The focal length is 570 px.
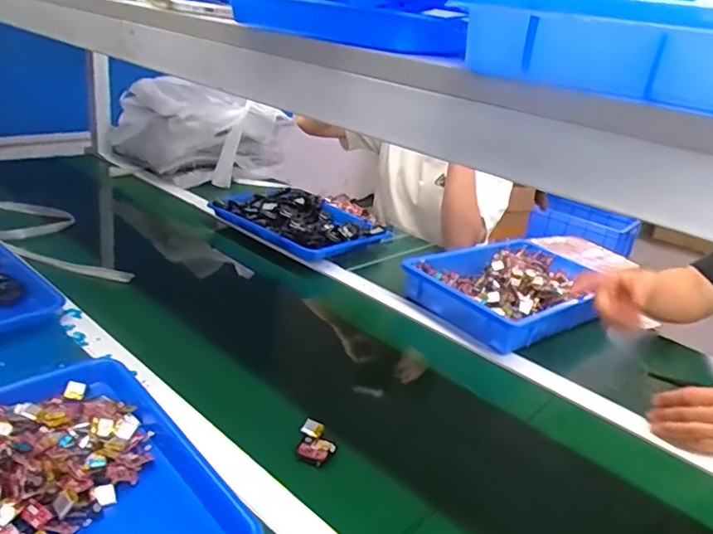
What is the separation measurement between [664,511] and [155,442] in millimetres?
984

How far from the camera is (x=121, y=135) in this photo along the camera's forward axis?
143.2 centimetres

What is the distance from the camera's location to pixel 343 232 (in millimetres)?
1089

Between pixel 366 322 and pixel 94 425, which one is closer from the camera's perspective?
pixel 94 425

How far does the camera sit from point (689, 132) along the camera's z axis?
0.950 feet

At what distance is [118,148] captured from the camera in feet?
4.92

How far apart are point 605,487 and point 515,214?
1.60 meters

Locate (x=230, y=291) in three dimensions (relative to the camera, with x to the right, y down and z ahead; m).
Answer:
(-0.359, 0.070, 1.618)

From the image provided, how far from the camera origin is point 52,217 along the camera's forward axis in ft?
3.60

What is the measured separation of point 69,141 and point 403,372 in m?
1.50

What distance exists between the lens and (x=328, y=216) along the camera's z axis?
3.911 feet

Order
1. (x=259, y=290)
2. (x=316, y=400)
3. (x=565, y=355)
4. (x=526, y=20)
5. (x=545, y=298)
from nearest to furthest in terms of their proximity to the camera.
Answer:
(x=526, y=20), (x=545, y=298), (x=565, y=355), (x=259, y=290), (x=316, y=400)

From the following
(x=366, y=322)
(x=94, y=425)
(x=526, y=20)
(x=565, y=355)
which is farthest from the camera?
(x=366, y=322)

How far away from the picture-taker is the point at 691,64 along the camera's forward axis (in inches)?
9.95

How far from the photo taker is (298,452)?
59.7 centimetres

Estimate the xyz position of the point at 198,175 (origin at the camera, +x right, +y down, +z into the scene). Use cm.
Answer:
(-38.1, -22.1, 136.6)

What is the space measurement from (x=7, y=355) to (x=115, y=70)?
0.92m

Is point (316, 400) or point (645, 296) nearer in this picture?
point (645, 296)

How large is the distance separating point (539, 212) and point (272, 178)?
5.597ft

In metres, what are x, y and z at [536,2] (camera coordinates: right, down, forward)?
(0.085, -0.125, 0.268)

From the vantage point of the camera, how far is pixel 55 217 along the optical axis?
3.592 ft

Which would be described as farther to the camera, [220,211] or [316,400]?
[316,400]

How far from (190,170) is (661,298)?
100.9 centimetres
